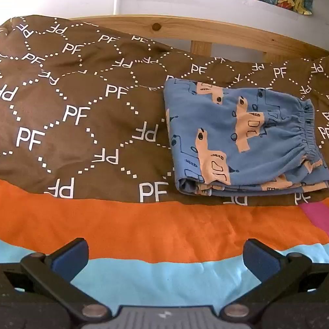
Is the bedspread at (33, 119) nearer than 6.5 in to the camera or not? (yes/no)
No.
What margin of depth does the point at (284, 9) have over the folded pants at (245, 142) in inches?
Around 8.5 in.
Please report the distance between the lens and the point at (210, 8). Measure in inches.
Around 20.2 in.
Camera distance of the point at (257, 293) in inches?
Around 2.5 in.
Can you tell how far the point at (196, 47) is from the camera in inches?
Around 20.2 in.
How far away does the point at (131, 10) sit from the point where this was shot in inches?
Around 19.8 in.
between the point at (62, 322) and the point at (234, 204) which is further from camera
The point at (234, 204).
